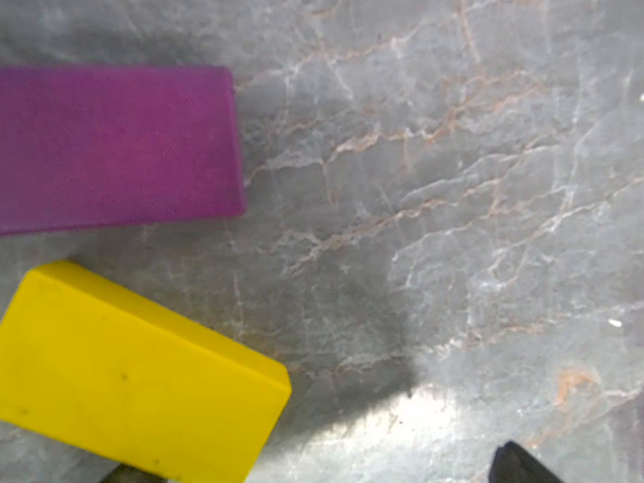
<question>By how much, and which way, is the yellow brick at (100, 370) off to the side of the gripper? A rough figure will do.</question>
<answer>Laterally, the yellow brick at (100, 370) lies away from the gripper tips by 2in to the left.</answer>
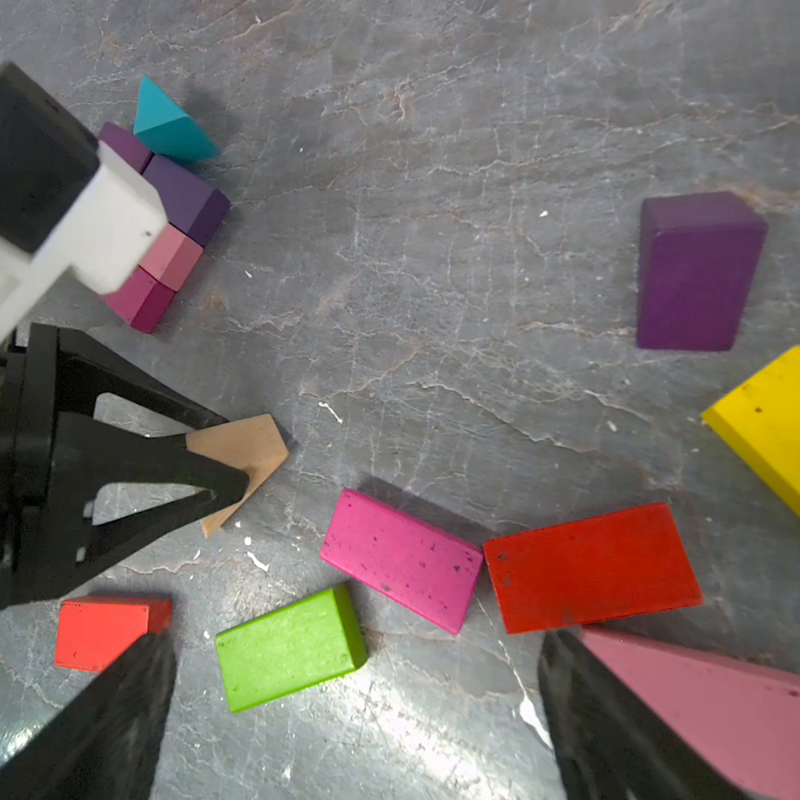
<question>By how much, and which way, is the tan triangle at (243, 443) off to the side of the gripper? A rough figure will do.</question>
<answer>Laterally, the tan triangle at (243, 443) lies away from the gripper tips by 2in to the left.</answer>
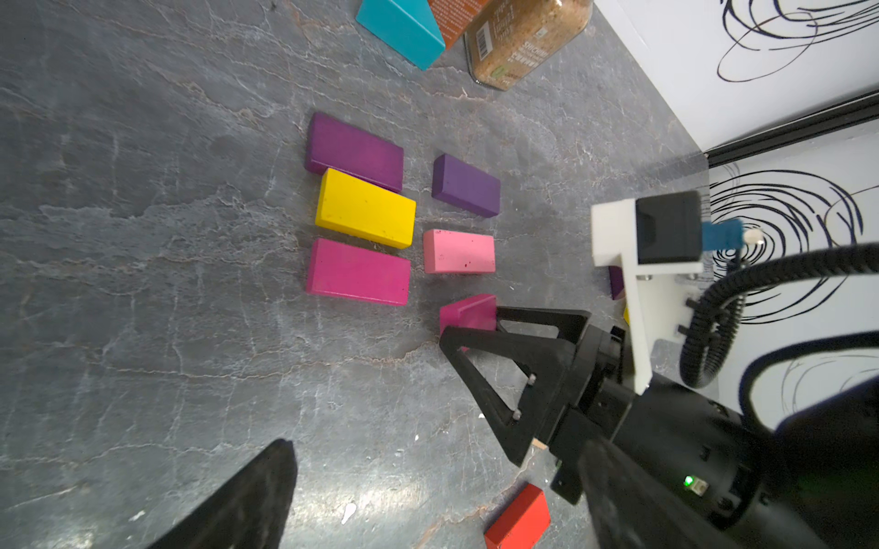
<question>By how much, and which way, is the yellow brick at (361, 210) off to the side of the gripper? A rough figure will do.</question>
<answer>Laterally, the yellow brick at (361, 210) lies away from the gripper tips by 2in to the left.</answer>
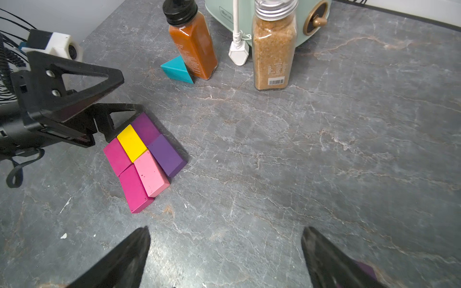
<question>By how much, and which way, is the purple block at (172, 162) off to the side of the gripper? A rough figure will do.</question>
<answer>Laterally, the purple block at (172, 162) lies away from the gripper tips by 3in to the left.</answer>
